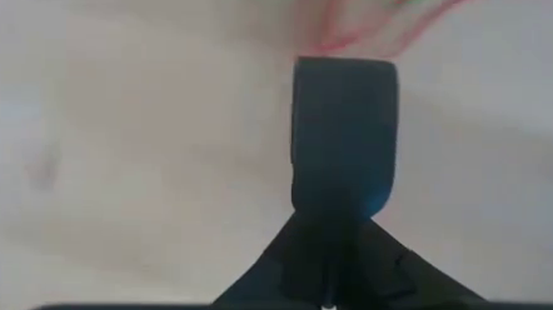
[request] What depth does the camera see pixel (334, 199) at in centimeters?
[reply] 8.2 cm
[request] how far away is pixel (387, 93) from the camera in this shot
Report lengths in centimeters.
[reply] 7.9 cm
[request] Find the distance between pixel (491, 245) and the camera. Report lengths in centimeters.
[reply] 18.5 cm
